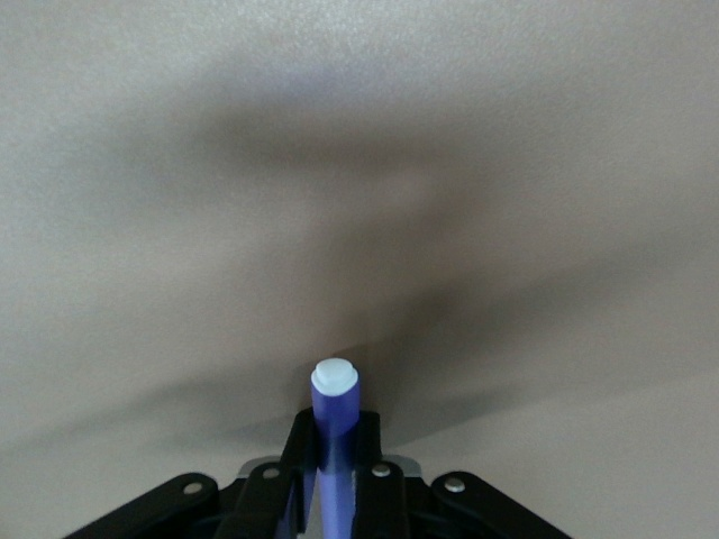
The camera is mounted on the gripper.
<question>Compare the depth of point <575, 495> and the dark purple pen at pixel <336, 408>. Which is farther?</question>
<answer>point <575, 495></answer>
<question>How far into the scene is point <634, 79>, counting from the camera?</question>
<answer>about 107 mm</answer>
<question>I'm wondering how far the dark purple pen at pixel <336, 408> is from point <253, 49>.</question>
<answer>about 103 mm</answer>
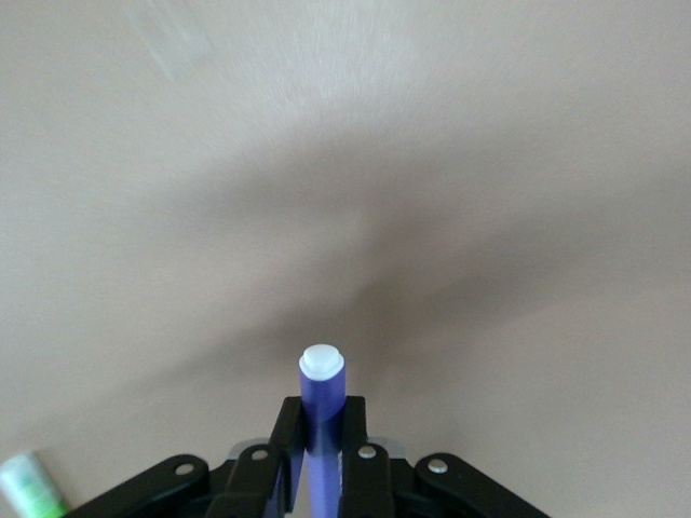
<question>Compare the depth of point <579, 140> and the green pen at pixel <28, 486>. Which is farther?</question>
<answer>the green pen at pixel <28, 486></answer>
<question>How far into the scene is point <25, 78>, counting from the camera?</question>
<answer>about 163 mm</answer>
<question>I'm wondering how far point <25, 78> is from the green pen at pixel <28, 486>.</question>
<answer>about 213 mm</answer>
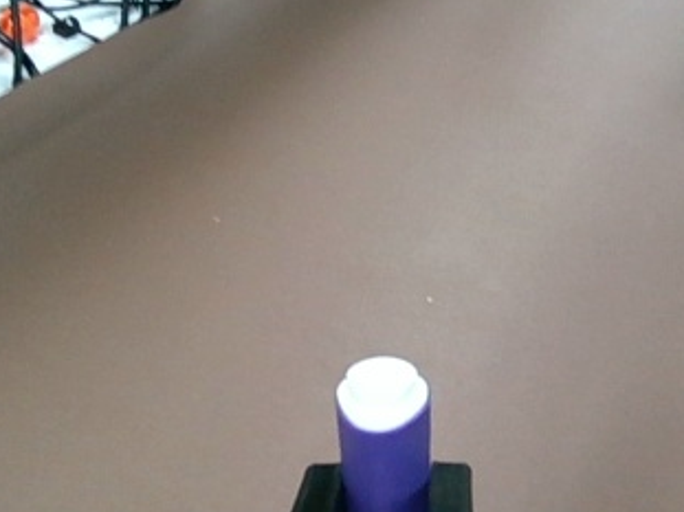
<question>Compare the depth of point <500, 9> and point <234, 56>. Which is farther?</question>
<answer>point <500, 9></answer>
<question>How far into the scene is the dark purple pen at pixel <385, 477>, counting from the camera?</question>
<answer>about 144 mm</answer>
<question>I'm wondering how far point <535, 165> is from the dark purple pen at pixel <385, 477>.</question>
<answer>about 462 mm</answer>
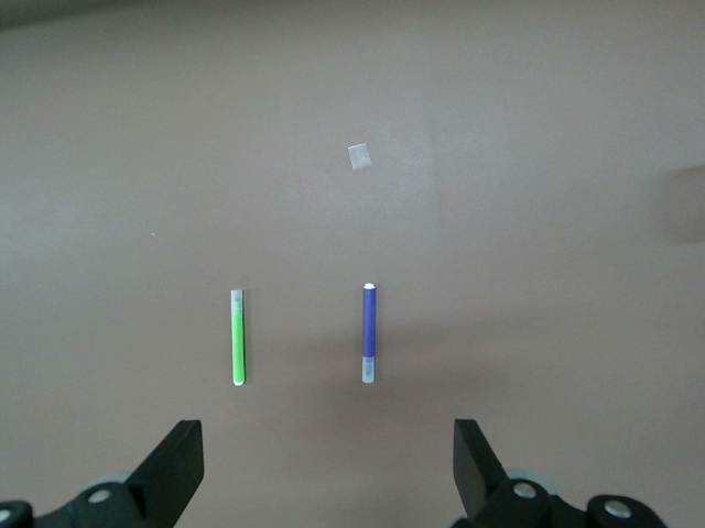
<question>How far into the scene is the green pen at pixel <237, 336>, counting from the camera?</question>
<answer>about 572 mm</answer>
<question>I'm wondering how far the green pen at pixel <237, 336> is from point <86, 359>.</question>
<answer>about 239 mm</answer>
